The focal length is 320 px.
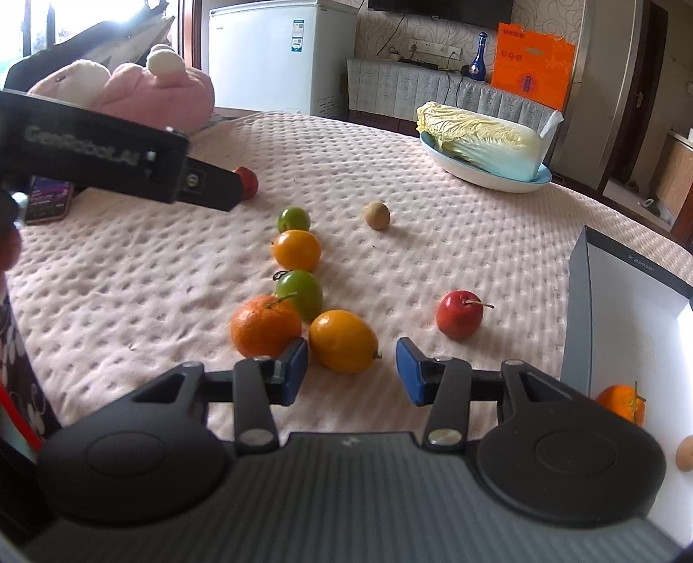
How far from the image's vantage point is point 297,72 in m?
1.521

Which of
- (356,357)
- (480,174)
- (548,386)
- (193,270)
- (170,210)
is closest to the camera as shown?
(548,386)

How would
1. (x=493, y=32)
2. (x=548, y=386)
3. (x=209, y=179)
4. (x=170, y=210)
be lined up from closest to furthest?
(x=548, y=386) < (x=209, y=179) < (x=170, y=210) < (x=493, y=32)

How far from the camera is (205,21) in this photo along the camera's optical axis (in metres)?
1.555

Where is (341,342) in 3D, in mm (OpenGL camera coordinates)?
(-5, -37, -154)

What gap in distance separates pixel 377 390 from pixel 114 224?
0.285 meters

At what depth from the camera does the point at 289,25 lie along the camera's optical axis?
1.351m

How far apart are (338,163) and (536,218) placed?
254mm

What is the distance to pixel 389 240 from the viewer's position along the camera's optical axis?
27.3 centimetres

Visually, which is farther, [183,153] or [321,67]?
[321,67]

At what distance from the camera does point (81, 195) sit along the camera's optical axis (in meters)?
0.295

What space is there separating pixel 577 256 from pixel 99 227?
0.461 m

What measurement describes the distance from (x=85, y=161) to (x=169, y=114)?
40.6 centimetres

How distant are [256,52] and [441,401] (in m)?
2.007

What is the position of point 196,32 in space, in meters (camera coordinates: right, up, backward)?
(-1.049, 1.585, -1.561)

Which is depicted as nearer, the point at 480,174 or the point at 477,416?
the point at 477,416

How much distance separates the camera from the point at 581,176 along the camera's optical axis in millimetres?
1641

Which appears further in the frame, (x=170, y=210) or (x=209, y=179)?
(x=170, y=210)

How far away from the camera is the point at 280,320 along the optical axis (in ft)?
0.531

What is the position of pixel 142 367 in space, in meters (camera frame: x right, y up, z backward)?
(-0.121, -0.059, -0.150)

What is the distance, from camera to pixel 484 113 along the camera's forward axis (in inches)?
56.34

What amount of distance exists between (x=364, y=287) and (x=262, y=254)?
3.27 inches

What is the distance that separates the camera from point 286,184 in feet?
1.103
